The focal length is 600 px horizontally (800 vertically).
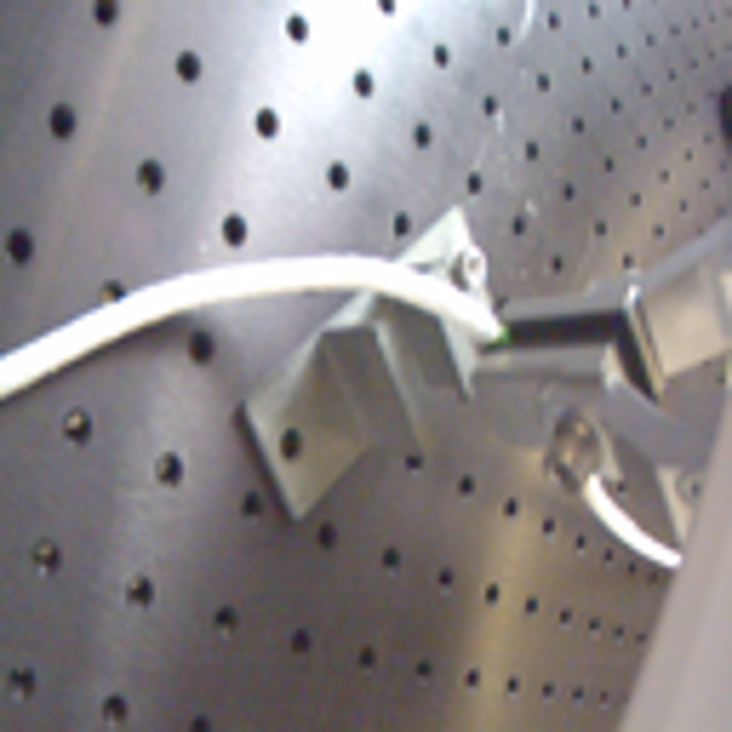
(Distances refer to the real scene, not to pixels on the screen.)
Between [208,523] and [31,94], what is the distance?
9.2 centimetres

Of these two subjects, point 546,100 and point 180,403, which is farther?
point 546,100

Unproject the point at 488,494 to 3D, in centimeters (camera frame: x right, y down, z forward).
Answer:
(4.2, 3.3, 20.9)

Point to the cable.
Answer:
[203, 300]

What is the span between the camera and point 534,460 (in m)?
0.22

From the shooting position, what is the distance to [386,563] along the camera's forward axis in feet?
0.64

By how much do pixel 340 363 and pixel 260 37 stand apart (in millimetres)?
72

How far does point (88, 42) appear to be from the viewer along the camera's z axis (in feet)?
0.42

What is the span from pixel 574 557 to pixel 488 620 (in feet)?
0.17

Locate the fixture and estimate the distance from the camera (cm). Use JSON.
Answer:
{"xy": [357, 386], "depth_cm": 16.2}

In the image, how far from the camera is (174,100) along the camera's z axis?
142 mm

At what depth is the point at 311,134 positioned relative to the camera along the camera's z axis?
0.17 meters

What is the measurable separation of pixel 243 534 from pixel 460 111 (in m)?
0.13

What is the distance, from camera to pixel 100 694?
134 mm

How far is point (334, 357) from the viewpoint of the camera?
0.17 meters

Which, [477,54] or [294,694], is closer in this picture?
[294,694]

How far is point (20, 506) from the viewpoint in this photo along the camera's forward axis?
0.12m

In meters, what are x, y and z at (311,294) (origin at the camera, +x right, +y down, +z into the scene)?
(-0.017, -0.016, 0.167)
